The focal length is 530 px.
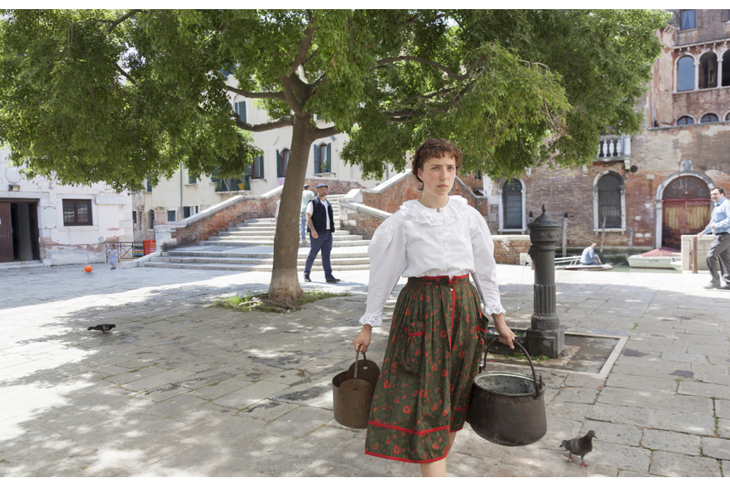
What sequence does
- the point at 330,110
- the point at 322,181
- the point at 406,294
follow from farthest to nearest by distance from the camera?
1. the point at 322,181
2. the point at 330,110
3. the point at 406,294

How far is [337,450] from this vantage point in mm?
3053

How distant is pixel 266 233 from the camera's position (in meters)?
18.3

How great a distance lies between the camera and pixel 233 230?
765 inches

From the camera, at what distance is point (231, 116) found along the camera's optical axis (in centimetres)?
810

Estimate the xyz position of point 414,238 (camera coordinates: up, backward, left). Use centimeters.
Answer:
(2, -254, -24)

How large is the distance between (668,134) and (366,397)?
93.2 ft

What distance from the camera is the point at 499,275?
38.2 ft

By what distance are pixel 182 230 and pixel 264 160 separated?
11190 mm

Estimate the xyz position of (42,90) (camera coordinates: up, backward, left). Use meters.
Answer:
(1.65, -5.66, 3.47)

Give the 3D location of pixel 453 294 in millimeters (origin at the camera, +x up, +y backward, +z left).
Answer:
(-238, -2477, -417)

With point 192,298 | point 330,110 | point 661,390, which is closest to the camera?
point 661,390

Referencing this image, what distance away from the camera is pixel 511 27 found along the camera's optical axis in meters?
6.73

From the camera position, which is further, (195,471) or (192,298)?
(192,298)

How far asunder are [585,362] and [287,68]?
432 cm

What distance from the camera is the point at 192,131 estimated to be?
7570 millimetres

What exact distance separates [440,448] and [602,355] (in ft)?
10.4

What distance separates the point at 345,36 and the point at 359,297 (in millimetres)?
4740

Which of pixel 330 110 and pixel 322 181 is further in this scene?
pixel 322 181

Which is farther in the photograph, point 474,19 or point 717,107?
point 717,107

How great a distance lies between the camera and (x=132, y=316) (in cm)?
756

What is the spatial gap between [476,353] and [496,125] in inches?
158

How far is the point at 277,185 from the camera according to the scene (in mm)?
28016
